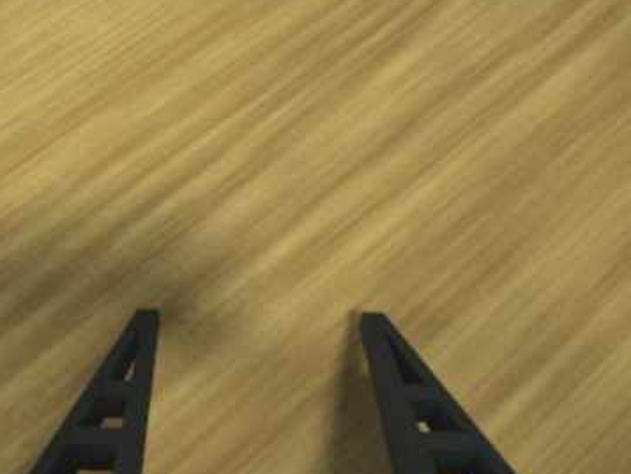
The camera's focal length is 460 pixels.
Checking the point at (92, 103) against the point at (568, 198), the one with less depth is the point at (92, 103).
Along the camera's viewing axis, the point at (624, 239) is 13.8 centimetres out.
The distance from the camera to the point at (485, 250) is 12.8 centimetres.
From the lens, the point at (531, 179) is about 13.4 centimetres away.
The real-world distance between the point at (485, 250) and the point at (557, 267) is approximately 1.9 centimetres.
From the viewpoint of this photo, the point at (596, 301) is 13.4 centimetres away.
The point at (557, 267) has a depth from the camera of 13.2 centimetres.
